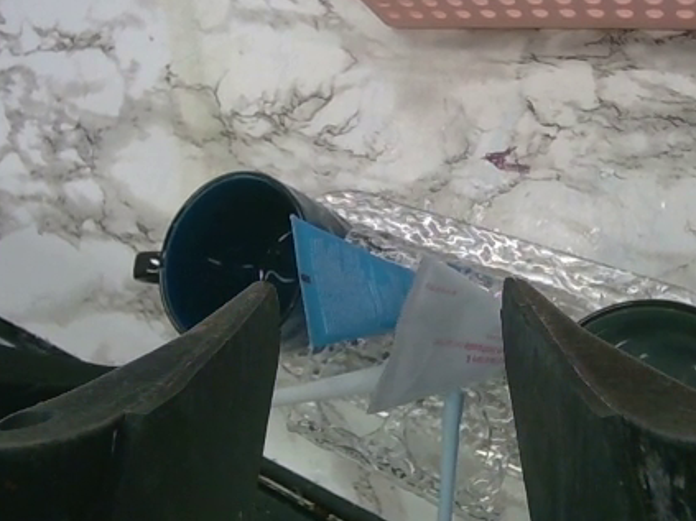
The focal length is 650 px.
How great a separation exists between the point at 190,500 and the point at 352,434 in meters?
0.288

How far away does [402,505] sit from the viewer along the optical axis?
1.172ft

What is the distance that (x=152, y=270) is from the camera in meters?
0.357

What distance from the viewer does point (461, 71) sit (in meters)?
0.376

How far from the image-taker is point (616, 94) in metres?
0.332

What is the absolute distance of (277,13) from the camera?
1.466 ft

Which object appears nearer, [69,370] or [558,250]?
[69,370]

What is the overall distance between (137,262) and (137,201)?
13.1cm

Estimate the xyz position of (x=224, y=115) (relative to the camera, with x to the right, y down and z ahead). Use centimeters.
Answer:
(-8.5, -10.2, 45.4)

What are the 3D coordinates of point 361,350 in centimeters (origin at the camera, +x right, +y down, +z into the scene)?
(0.8, 5.2, 37.9)

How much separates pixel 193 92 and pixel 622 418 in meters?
0.448

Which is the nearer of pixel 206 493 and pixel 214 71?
pixel 206 493

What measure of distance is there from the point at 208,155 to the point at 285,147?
63 millimetres

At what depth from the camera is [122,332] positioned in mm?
467

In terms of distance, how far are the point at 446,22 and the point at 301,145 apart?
12.1 cm

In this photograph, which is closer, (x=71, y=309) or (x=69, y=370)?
(x=69, y=370)

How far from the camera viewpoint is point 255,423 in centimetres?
13.2

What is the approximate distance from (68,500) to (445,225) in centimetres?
31.6

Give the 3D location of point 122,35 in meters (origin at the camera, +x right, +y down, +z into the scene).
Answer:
(-0.177, -0.178, 0.515)

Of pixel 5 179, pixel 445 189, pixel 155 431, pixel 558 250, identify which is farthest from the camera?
pixel 5 179

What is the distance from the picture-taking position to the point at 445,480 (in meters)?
0.257

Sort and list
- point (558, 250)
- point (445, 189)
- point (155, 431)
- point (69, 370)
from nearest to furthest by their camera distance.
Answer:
point (155, 431)
point (69, 370)
point (558, 250)
point (445, 189)

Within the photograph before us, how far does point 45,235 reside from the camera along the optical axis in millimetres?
518
